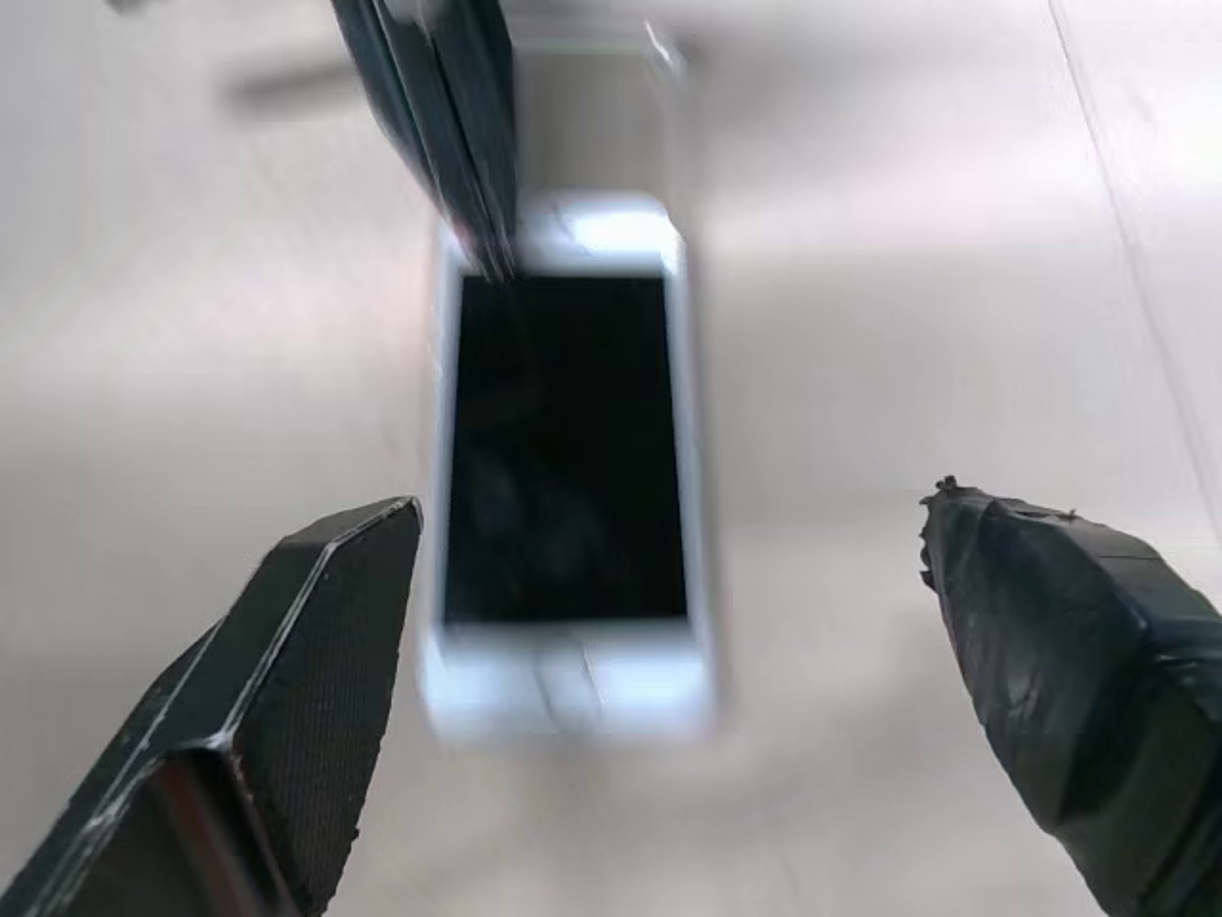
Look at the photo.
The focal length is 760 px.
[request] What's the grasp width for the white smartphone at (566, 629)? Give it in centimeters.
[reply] 5.9 centimeters
